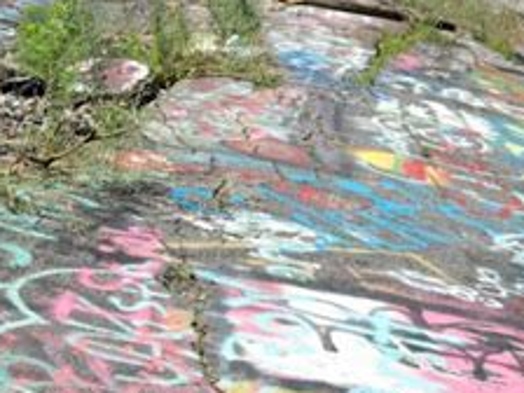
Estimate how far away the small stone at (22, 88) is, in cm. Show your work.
Edge pixels: (0, 87), (46, 87)
True span: about 22.3 cm
Apparent span = 46 - 0 = 46 px
Focal length: about 1080 px
Distance from the camera = focal length * true span / apparent span = 1080 * 22.3 / 46 = 523.6 cm
